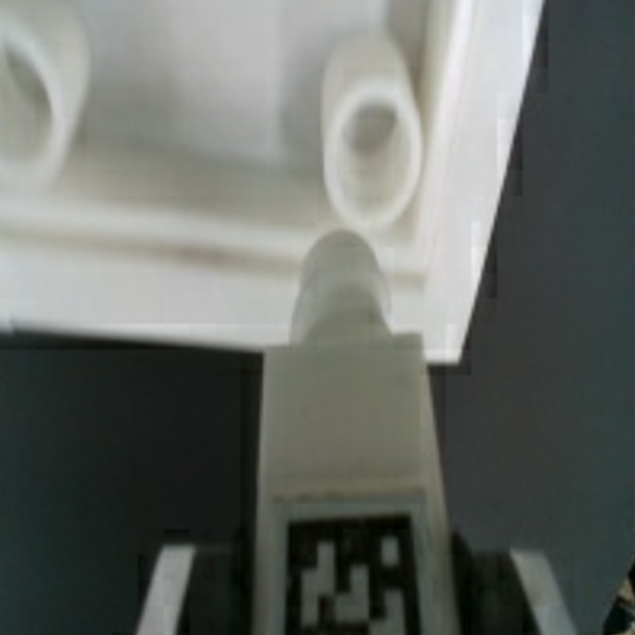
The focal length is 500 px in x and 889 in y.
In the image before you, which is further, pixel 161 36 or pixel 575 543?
pixel 575 543

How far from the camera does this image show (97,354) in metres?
0.230

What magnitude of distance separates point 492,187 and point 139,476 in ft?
0.617

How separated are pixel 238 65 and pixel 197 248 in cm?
4.0

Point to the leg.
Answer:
(351,447)

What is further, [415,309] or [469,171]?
[415,309]

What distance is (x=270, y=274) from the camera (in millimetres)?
185

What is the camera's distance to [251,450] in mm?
258

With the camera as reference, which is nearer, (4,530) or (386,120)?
(386,120)

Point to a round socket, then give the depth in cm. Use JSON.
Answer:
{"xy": [376, 126], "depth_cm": 18.5}

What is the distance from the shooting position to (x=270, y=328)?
195 millimetres

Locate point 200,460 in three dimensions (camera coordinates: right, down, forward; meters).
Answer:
(-0.060, 0.041, 0.259)

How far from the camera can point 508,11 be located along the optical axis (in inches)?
6.12

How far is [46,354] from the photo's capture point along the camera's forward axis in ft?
0.751

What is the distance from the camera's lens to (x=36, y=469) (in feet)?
0.840

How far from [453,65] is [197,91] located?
0.298 feet

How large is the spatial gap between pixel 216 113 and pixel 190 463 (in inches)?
4.47

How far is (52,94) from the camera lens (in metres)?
0.163

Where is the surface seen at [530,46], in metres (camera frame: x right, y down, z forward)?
(0.067, -0.048, 0.159)
